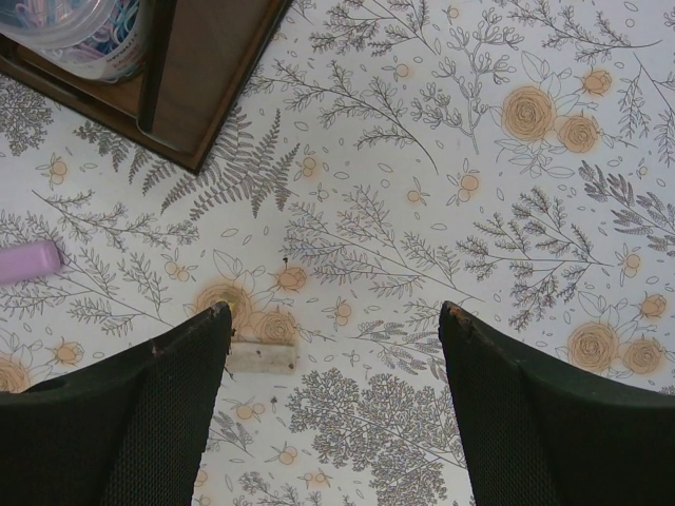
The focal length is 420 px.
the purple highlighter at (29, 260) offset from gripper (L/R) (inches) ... left by 8
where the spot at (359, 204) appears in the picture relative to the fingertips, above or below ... above
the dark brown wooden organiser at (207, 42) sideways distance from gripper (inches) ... left by 3
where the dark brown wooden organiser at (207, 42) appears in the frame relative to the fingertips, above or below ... above
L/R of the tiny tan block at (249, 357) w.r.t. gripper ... left
